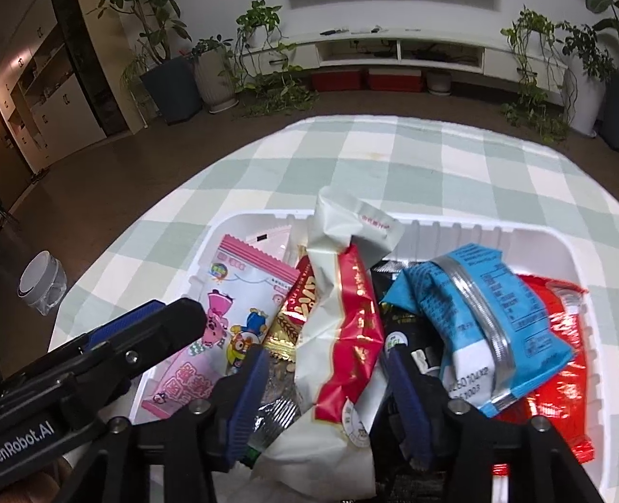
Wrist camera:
depth of pixel x=493, y=134
Give it in millimetres. Format: JSON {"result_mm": 289}
Which is more close to camera, pixel x=549, y=370 or pixel x=494, y=150? Format: JSON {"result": "pixel x=549, y=370"}
What's the distance between pixel x=549, y=370 and pixel x=531, y=228, in millimetres? Format: JSON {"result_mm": 118}
In this picture, how far from the camera is pixel x=134, y=179, in millimetres? Format: JSON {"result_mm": 1630}
distance from camera to pixel x=531, y=228, in millimetres? Format: JSON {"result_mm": 163}
Depth estimate for pixel x=316, y=34, please. Give it in millimetres. Format: JSON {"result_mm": 1573}
At what distance from the camera does pixel x=336, y=30 appear, in millimetres? Format: JSON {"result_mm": 1551}
